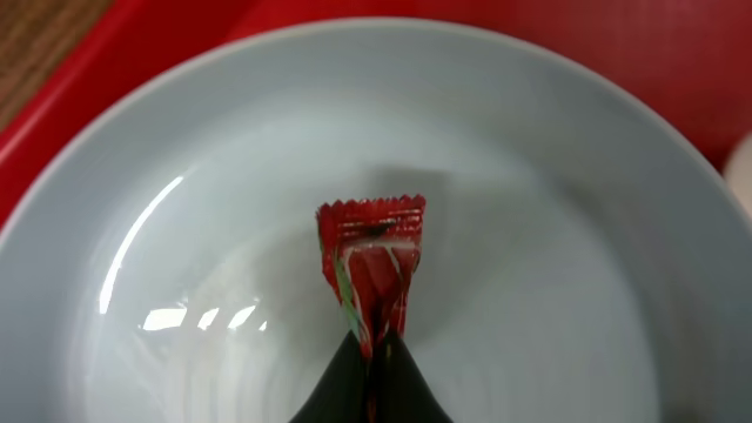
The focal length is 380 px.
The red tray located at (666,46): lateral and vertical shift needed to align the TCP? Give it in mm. Right 72 millimetres and up 68 millimetres
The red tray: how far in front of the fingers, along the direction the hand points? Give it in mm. 30 millimetres
